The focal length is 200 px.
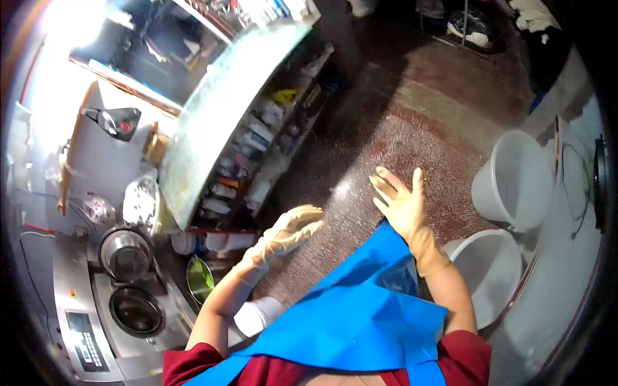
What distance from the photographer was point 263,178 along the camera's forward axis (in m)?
1.347

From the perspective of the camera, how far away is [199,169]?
952mm

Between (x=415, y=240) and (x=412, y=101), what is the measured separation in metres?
1.442

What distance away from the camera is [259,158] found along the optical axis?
1244 mm

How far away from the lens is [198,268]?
4.948ft

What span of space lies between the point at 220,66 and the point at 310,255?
154.8 centimetres

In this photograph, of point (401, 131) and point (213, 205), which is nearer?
point (213, 205)

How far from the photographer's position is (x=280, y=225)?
408 millimetres

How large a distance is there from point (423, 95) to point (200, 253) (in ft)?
8.551

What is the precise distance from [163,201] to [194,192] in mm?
818

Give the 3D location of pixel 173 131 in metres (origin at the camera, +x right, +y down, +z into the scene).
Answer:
(-1.044, -0.415, 1.254)

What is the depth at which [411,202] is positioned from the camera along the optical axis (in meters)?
0.371

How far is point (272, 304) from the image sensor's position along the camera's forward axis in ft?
4.272

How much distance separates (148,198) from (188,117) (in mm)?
646

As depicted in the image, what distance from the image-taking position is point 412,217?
14.39 inches

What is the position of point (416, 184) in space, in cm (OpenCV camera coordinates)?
(22.1, -0.2, 36.1)

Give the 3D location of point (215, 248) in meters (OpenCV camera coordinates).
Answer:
(-0.749, 0.513, 1.432)

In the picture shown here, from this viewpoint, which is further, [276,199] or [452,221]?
[276,199]

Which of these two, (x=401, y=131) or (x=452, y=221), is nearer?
(x=452, y=221)

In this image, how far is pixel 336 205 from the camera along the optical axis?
1.440 metres

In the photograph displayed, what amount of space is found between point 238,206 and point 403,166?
1.185 m
